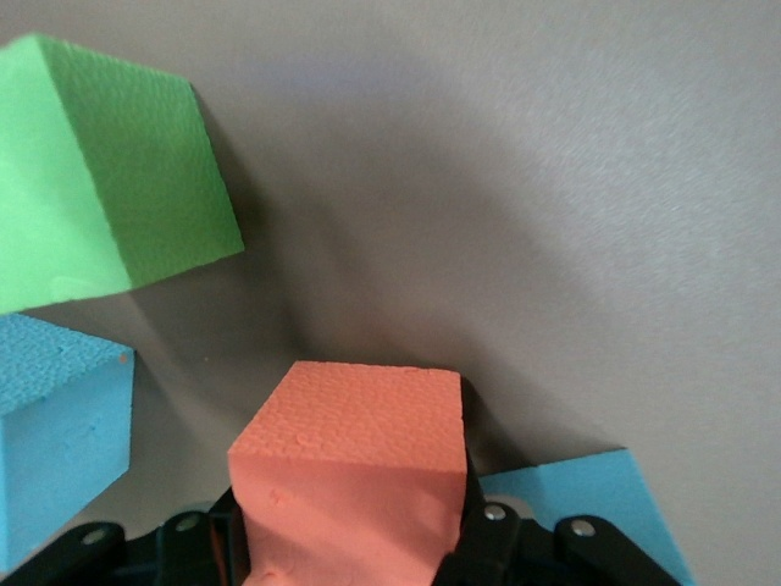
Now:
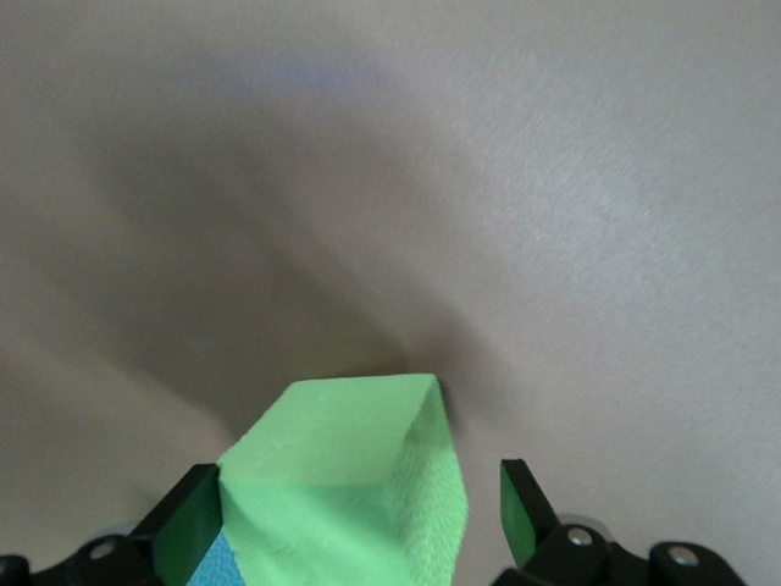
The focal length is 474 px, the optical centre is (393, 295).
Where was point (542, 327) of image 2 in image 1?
[300, 31]
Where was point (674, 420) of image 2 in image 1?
[476, 139]
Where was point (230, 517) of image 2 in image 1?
moved
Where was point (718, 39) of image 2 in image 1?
out of view
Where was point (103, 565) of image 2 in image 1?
on the gripper
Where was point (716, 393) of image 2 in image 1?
[521, 94]
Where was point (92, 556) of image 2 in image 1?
on the gripper
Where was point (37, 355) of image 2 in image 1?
out of view
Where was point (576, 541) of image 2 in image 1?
on the gripper
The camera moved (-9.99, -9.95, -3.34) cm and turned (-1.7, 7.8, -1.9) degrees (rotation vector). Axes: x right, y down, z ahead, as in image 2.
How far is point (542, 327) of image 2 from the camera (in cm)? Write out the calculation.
In image 1: (300, 31)
Lens distortion: small
With the camera's turn undone = (300, 31) rotated by (1.7, -7.8, 1.9) degrees = (238, -2)
Shift in y = -2 − 327 = -329 px
Pixels from centre = -2 − 295 = -297 px
Depth = (focal length × move down − pixels from centre × move ahead) / shift = (474 × (-9.95) − (-297) × (-3.34)) / (-329) = (-4716.3 − 991.98) / (-329) = -5708.28 / (-329) = 17.4 cm
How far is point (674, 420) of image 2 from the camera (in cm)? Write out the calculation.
In image 1: (476, 139)
Lens distortion: small
With the camera's turn undone = (476, 139) rotated by (1.7, -7.8, 1.9) degrees = (416, 128)
Shift in y = 128 − 420 = -292 px
Pixels from centre = 128 − 295 = -167 px
Depth = (focal length × move down − pixels from centre × move ahead) / shift = (474 × (-9.95) − (-167) × (-3.34)) / (-292) = (-4716.3 − 557.78) / (-292) = -5274.08 / (-292) = 18.1 cm
